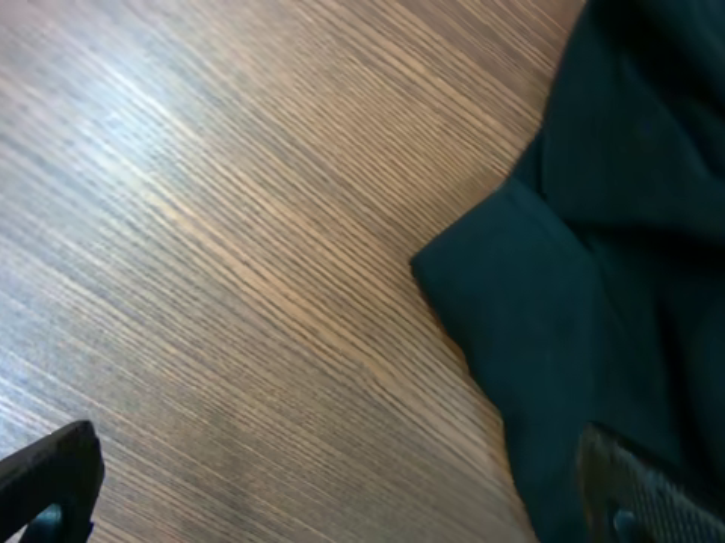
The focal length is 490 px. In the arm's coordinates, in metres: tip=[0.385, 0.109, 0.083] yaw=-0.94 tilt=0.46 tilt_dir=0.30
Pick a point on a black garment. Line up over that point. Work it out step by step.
Black garment: pixel (621, 284)
Going straight down, the gripper lands at: (299, 354)
Gap right in the image ≈ 0.140 m
Gap up in the image ≈ 0.028 m
Image right, in the arm's axes = (cos(yaw), sin(yaw)) = (cos(-0.94), sin(-0.94)) = (0.590, -0.808)
Image up, in the arm's axes = (-sin(yaw), cos(yaw)) = (0.808, 0.590)
Move = gap right × image right + gap up × image up = 0.140 × (0.590, -0.808) + 0.028 × (0.808, 0.590) = (0.105, -0.097) m
Goal = tip + move = (0.385, 0.109) + (0.105, -0.097) = (0.490, 0.012) m
Length of the move = √(0.105² + (-0.097)²) = 0.143 m
Lined up before the move (within 0.02 m)? 0.143 ≥ 0.02, so no
